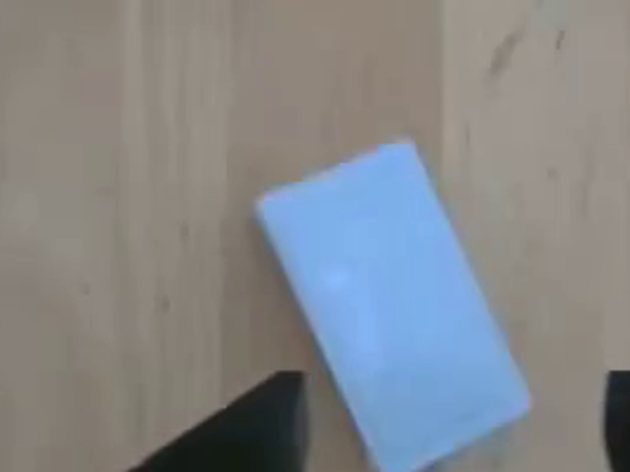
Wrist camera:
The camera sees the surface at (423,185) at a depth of 15.0 centimeters.
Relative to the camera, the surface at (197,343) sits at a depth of 15.8 centimeters.
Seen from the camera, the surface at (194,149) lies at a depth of 16.3 centimeters.
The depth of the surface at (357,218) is 14.8 centimeters.
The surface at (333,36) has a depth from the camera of 16.8 centimeters.
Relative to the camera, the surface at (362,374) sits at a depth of 14.4 centimeters.
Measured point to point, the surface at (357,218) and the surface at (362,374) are 3.0 centimeters apart.
